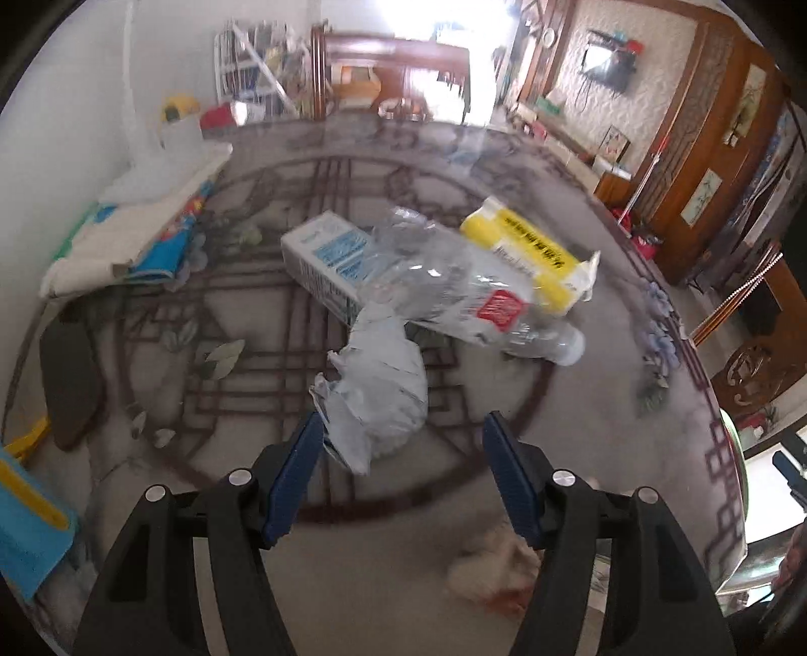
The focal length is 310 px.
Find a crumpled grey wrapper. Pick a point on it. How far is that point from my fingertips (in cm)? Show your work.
Where the fingertips would meet: pixel (402, 421), depth ~ 13.1 cm
Crumpled grey wrapper: pixel (375, 391), depth ~ 15.1 cm
Ahead = object depth - fingertip depth = 15.1 - 13.1 = 2.0 cm
Right of the fingertips ~ -1.3 cm
Down from the fingertips ~ -0.9 cm
Total distance = sqrt(ahead**2 + right**2 + down**2) = sqrt(2.0**2 + (-1.3)**2 + (-0.9)**2) = 2.5 cm
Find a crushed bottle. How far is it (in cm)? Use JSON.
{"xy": [455, 293], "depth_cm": 15.6}
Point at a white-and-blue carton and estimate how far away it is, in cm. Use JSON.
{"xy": [328, 261], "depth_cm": 20.9}
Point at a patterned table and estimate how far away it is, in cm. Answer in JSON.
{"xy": [253, 322], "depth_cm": 21.9}
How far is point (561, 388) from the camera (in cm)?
22.0
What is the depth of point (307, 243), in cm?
21.7
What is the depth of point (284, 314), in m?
0.226
